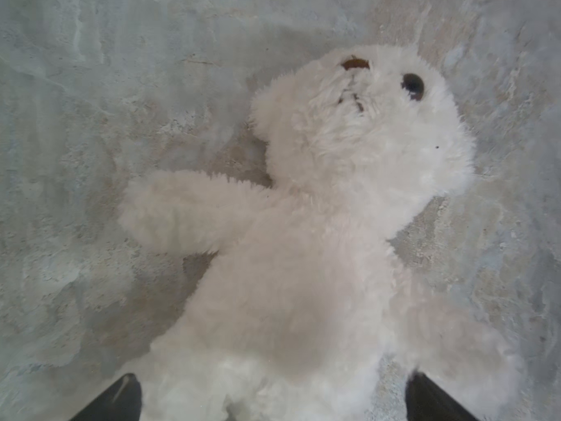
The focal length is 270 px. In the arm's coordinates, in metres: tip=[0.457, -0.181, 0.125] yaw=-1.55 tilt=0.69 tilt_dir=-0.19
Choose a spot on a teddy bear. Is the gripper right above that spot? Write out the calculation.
Teddy bear: pixel (296, 266)
Going straight down, the gripper lands at: (254, 361)
Gap right in the image ~ 0.020 m
Gap up in the image ~ 0.042 m
Image right, in the arm's axes = (cos(yaw), sin(yaw)) = (cos(-1.55), sin(-1.55)) = (0.021, -1.000)
Image up, in the arm's axes = (-sin(yaw), cos(yaw)) = (1.000, 0.021)
Move = gap right * image right + gap up * image up = 0.020 * (0.021, -1.000) + 0.042 * (1.000, 0.021) = (0.042, -0.019) m
Goal = tip + move = (0.457, -0.181) + (0.042, -0.019) = (0.499, -0.200) m
Distance to move = sqrt(0.042**2 + (-0.019)**2) = 0.046 m
Lined up (within 0.02 m)? 0.046 >= 0.02, so no
